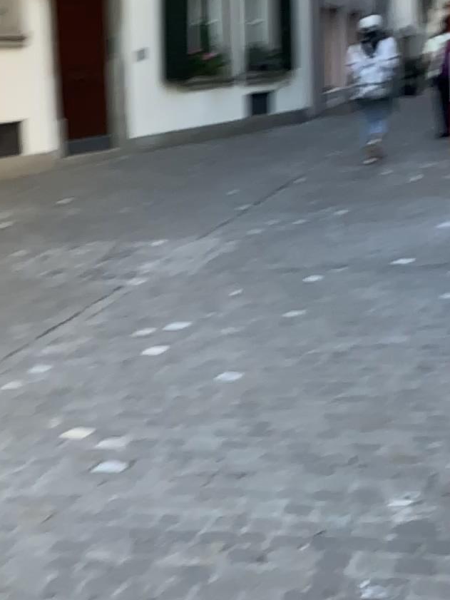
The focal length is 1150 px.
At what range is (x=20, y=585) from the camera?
9.35 ft

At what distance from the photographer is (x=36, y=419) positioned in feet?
13.8

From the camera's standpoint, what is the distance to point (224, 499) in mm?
3324

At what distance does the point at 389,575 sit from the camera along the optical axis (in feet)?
9.12

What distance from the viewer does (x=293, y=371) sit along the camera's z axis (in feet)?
15.0
